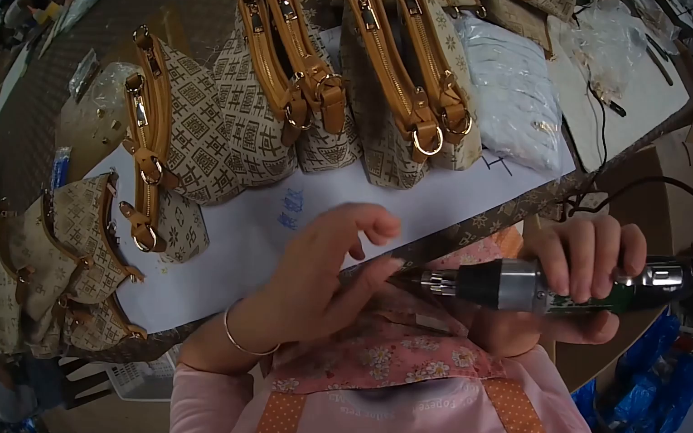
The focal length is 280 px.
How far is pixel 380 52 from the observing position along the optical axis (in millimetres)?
232

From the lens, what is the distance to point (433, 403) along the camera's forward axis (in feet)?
0.62

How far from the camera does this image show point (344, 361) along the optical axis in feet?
0.78

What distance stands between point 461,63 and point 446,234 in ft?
0.71

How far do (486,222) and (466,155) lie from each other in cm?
9.8

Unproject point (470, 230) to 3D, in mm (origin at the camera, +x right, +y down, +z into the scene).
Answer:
(162, 19, 339)

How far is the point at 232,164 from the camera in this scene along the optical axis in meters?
0.31

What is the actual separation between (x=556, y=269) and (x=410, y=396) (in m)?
0.16

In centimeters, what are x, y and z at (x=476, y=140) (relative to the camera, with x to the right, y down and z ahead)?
(15.6, -9.1, 29.9)

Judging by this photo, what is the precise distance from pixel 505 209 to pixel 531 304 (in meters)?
0.23

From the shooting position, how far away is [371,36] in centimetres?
22.7

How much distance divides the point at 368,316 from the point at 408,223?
0.478 ft

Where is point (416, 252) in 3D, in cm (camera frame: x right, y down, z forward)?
(8.9, 4.6, 34.4)

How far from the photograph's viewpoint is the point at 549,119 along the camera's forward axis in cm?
29.7

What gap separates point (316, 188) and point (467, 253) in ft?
1.00

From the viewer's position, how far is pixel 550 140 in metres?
0.30

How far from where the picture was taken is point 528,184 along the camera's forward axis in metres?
0.33

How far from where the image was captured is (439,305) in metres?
0.42
